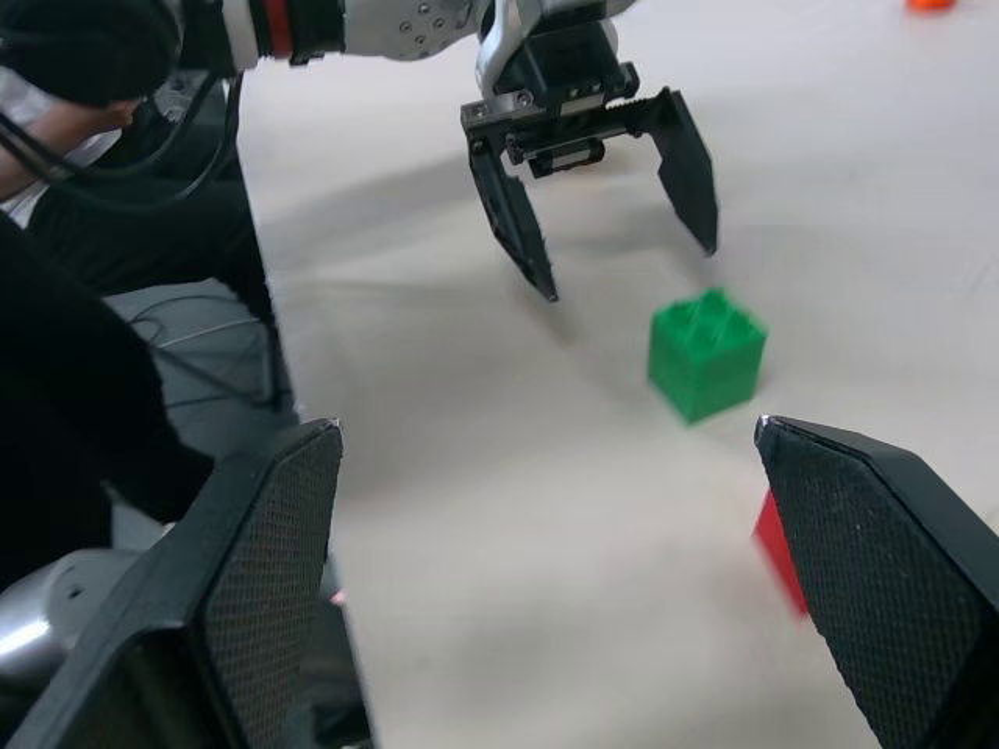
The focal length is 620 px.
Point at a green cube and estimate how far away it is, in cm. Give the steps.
Location: (706, 350)
Edges: (649, 376), (764, 331)
Apparent span = √((764 - 649)² + (376 - 331)²) = 123 px
Actual span ≈ 4.7 cm
Depth = focal length × actual span / apparent span = 620 × 4.7 / 123 = 23.7 cm
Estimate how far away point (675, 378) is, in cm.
23.3
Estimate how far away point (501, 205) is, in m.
0.26
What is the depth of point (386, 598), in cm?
19.6
